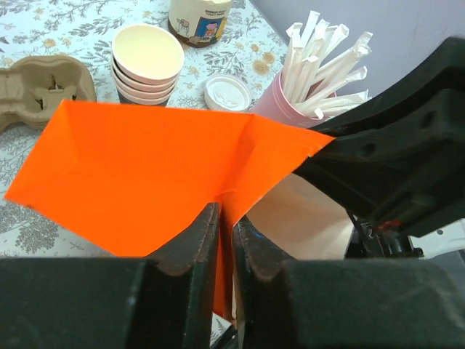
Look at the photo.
Distance, please: fingertips to the orange paper bag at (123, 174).
A: 23.2 centimeters
B: 12.3 centimeters
B: 12.3 centimeters
Distance, please: fingertips to the brown pulp cup carrier.
A: 42.3 centimeters
B: 75.7 centimeters
C: 135.5 centimeters
D: 242.6 centimeters
A: 42.3 centimeters
